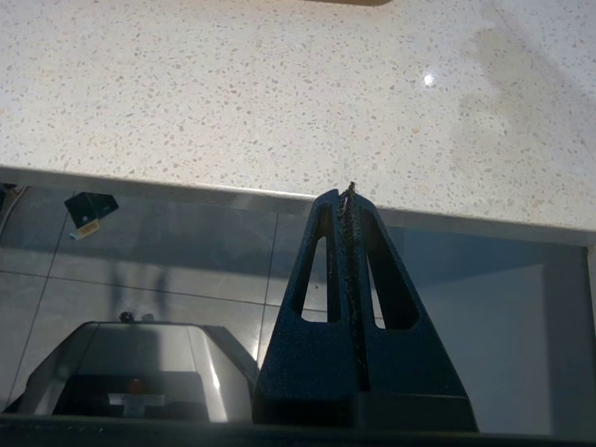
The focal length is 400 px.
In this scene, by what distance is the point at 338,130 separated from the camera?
279mm

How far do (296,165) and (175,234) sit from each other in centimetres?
95.0

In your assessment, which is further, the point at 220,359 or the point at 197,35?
the point at 220,359

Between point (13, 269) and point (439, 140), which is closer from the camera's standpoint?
point (439, 140)

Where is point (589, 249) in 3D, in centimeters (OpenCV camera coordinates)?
(20.9, 1.9, 28.3)

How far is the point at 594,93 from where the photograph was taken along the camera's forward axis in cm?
29.5

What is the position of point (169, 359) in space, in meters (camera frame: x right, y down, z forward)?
(-0.252, 0.267, 0.796)

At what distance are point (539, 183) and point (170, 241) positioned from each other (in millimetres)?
1022

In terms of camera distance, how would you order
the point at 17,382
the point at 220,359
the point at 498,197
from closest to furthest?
the point at 498,197, the point at 220,359, the point at 17,382

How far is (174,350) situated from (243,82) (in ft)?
2.15

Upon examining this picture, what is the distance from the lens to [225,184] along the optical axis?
26.3cm

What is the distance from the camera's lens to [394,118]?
0.28 meters

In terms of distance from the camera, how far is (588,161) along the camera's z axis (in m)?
0.28

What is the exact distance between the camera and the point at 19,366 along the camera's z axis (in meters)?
1.05

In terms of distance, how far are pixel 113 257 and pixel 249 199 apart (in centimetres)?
99.7

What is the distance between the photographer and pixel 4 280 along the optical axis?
3.686ft

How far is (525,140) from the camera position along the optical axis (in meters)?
0.28

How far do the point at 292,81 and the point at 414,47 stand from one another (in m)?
0.10

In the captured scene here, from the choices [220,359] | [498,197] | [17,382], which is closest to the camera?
[498,197]

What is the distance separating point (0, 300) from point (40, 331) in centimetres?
15.5

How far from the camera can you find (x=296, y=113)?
0.928ft

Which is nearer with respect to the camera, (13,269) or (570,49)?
(570,49)

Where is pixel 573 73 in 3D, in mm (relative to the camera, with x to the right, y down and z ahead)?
(210, -114, 300)
